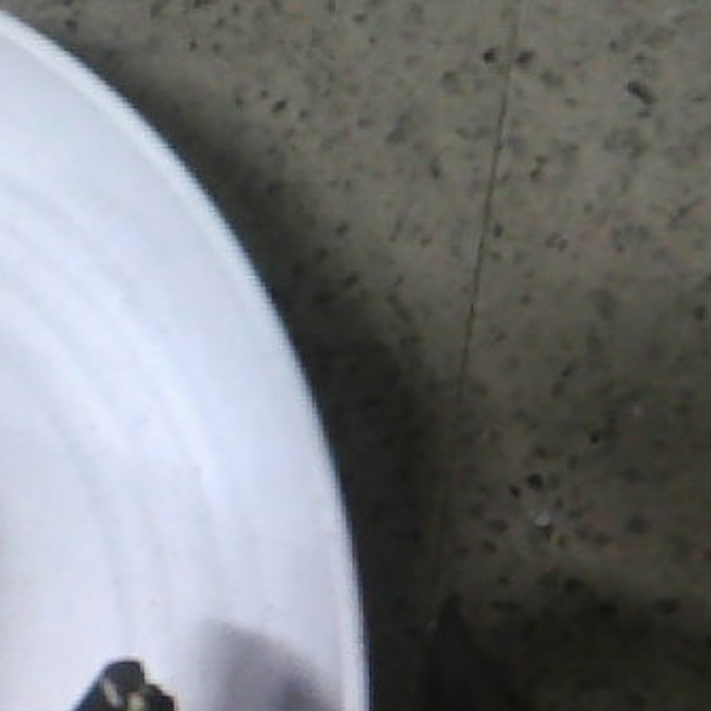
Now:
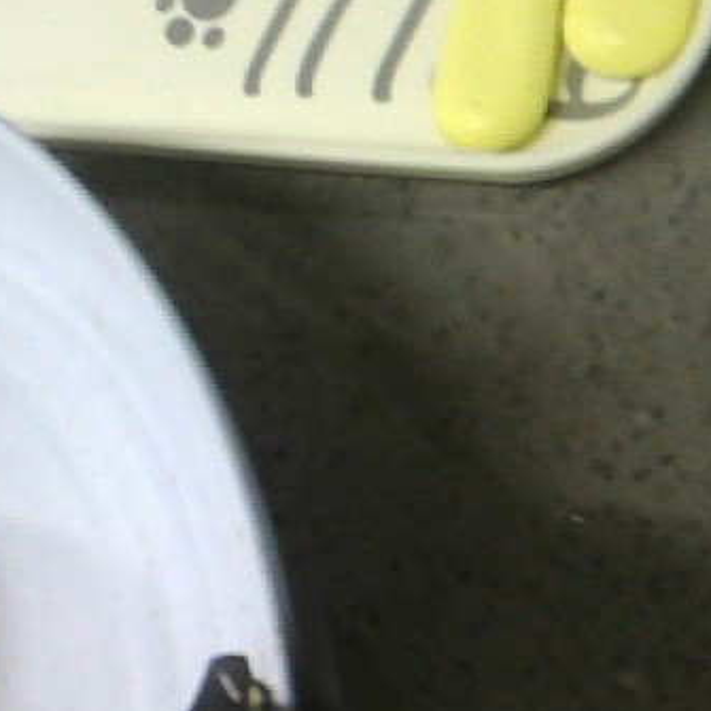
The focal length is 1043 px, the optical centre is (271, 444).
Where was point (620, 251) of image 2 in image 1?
[304, 55]
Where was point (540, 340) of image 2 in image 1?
[218, 157]
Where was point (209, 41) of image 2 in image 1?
out of view
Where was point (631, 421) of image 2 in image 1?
[317, 240]
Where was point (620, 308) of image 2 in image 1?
[305, 117]
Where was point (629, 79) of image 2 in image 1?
out of view
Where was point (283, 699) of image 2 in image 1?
on the gripper
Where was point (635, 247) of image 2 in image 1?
[320, 49]
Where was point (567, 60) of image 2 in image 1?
out of view
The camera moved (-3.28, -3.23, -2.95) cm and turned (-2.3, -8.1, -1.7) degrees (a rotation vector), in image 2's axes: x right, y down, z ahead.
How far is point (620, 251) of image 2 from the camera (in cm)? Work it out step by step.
Match in image 1: (304, 55)
Lens distortion: small
Corrected for the turn = (304, 55) rotated by (2.3, 8.1, 1.7) degrees = (468, 3)
Parallax in y = 3 − 251 = -248 px
Pixels from centre = 3 − 444 = -441 px
Depth = (focal length × move down − pixels from centre × move ahead) ÷ parallax = (1043 × (-3.23) − (-441) × (-2.95)) ÷ (-248) = (-3368.89 − 1300.95) ÷ (-248) = -4669.84 ÷ (-248) = 18.8 cm
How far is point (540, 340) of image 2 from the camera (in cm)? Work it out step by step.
Match in image 1: (218, 157)
Lens distortion: small
Corrected for the turn = (218, 157) rotated by (2.3, 8.1, 1.7) degrees = (375, 111)
Parallax in y = 111 − 340 = -229 px
Pixels from centre = 111 − 444 = -333 px
Depth = (focal length × move down − pixels from centre × move ahead) ÷ parallax = (1043 × (-3.23) − (-333) × (-2.95)) ÷ (-229) = (-3368.89 − 982.35) ÷ (-229) = -4351.24 ÷ (-229) = 19.0 cm
